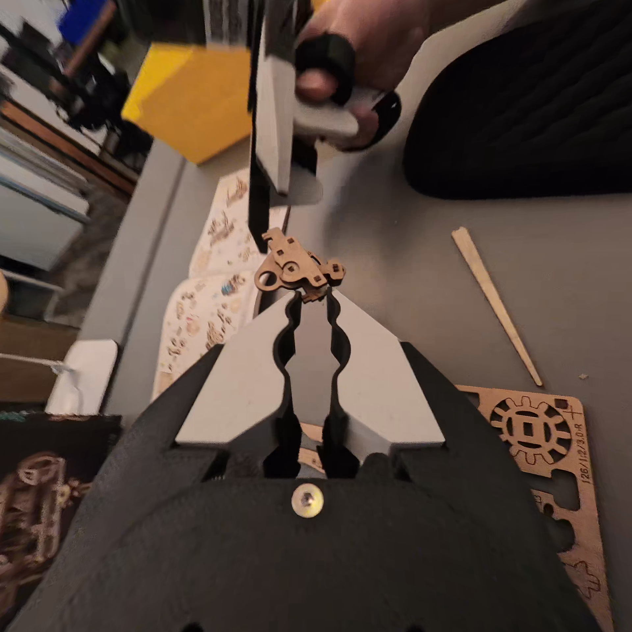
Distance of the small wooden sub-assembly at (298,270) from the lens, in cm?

14.5 centimetres, roughly.

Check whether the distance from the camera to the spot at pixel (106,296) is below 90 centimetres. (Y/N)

Y

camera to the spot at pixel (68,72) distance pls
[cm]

About 160.7 centimetres from the camera.

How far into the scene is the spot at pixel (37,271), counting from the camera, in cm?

Roughly 371.5 centimetres from the viewpoint.

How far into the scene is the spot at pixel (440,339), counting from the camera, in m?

I'd say 0.164 metres.

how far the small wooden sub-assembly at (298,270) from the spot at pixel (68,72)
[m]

roughly 2.542 metres

